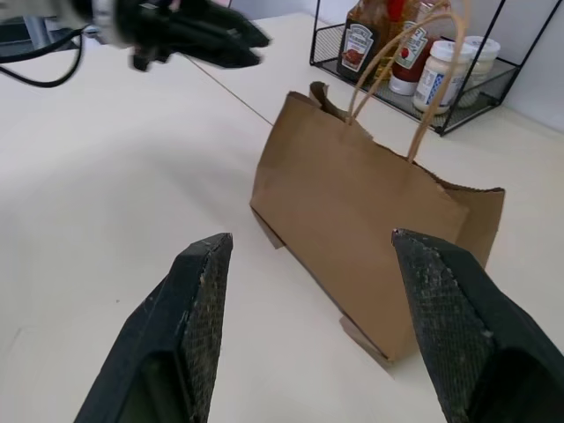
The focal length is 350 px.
I'd like the distance from the camera to the bag near (352, 220). Use cm. Round it. Format: JSON
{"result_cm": 28}

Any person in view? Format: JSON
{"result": false}

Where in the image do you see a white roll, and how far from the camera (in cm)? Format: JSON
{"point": null, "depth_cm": null}

